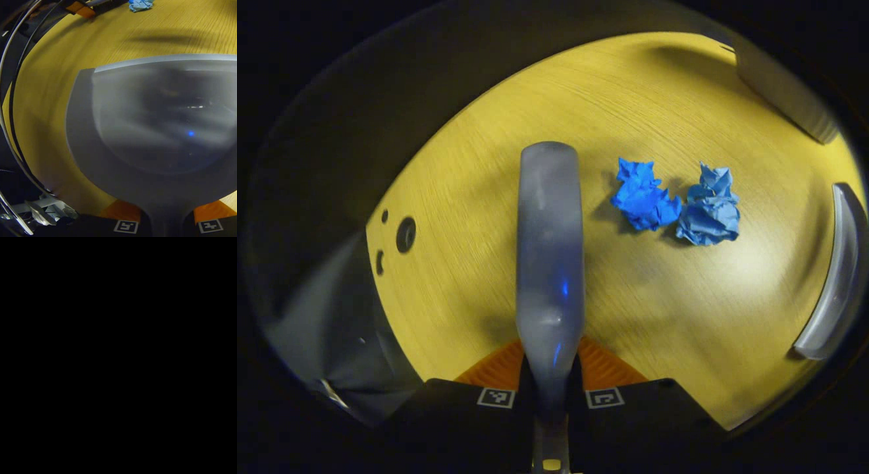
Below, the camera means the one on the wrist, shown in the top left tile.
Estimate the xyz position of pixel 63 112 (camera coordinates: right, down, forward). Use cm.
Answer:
(-8.6, -1.1, 20.3)

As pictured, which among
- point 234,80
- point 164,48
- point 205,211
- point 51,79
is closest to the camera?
point 205,211

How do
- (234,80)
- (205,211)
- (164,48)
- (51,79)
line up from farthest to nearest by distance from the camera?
1. (51,79)
2. (164,48)
3. (234,80)
4. (205,211)

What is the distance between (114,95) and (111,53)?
0.080m

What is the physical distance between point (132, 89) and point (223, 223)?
155mm

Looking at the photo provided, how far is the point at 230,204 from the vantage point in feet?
0.256

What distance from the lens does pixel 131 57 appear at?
0.545ft

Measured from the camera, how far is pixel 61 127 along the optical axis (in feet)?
0.653

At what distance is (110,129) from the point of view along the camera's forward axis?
0.154 m

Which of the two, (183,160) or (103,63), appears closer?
(183,160)

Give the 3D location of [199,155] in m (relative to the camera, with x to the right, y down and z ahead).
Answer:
(0.073, 0.040, 0.110)

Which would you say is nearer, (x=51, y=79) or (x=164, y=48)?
(x=164, y=48)

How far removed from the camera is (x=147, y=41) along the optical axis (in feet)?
0.529

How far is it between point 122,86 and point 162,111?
0.054 m

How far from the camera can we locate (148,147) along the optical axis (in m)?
0.133

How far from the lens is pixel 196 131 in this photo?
11.5 centimetres

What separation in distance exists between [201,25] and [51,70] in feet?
0.920

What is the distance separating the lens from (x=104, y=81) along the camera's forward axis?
0.164 metres

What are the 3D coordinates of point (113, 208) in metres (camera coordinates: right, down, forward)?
(-0.010, 0.076, 0.088)

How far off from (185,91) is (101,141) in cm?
10.7

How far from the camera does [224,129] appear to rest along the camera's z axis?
0.103 metres
